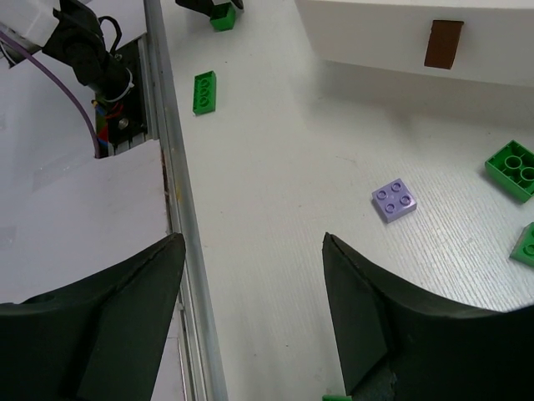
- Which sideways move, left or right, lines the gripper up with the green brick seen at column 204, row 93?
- Left
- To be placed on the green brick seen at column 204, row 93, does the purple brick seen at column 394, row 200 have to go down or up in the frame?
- Up
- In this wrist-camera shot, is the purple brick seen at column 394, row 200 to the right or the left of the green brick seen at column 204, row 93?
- Right
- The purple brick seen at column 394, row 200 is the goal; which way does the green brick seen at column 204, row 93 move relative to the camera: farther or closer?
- Closer
